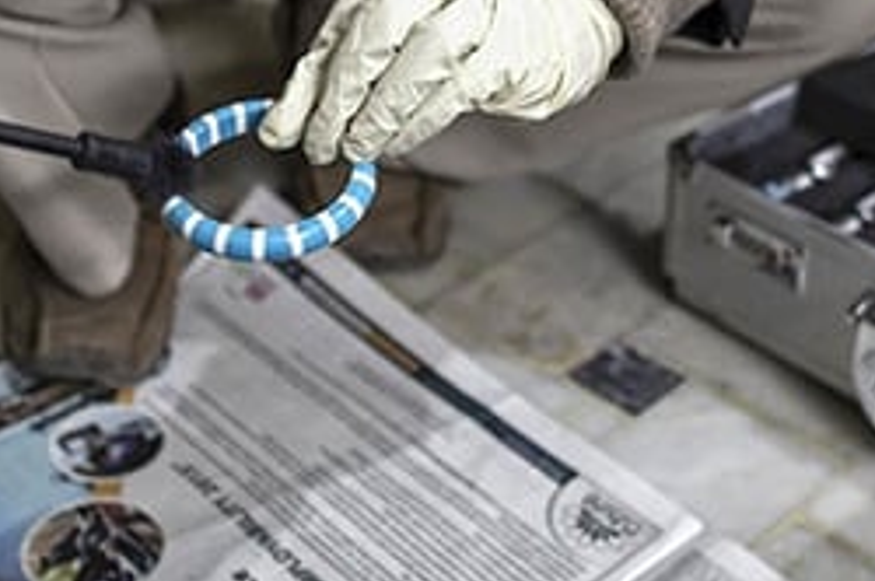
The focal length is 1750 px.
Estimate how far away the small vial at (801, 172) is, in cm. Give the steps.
Opposite edges: (772, 198), (844, 146)
Real span ≈ 5.1 cm
Span in pixels = √((844 − 772)² + (198 − 146)²) = 89 px
Depth = focal length × real span ÷ span in pixels = 1750 × 5.1 ÷ 89 = 100.3 cm
